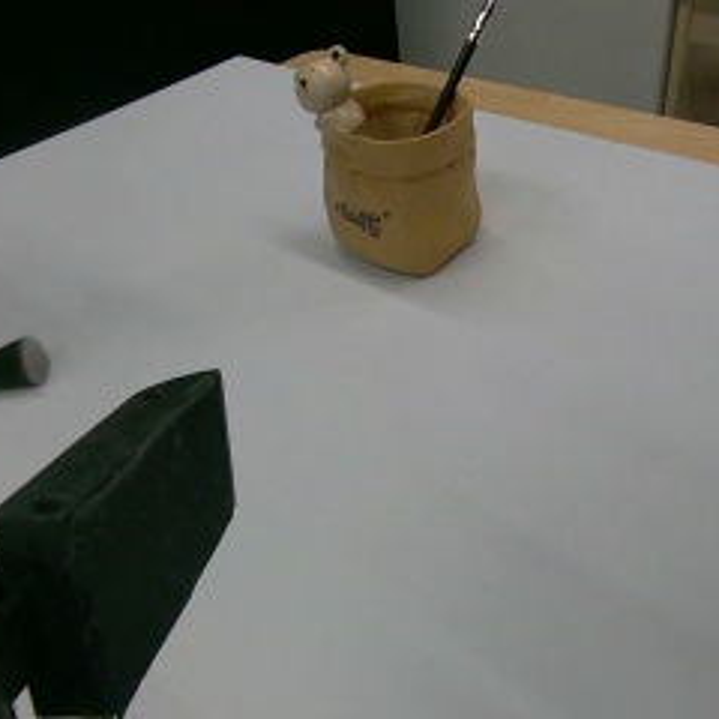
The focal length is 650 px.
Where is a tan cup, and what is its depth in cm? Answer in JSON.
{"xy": [399, 172], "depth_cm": 30.3}
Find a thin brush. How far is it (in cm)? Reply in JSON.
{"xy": [10, 366], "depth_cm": 29.8}
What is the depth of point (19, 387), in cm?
30.6
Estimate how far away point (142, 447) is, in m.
0.071
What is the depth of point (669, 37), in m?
1.372
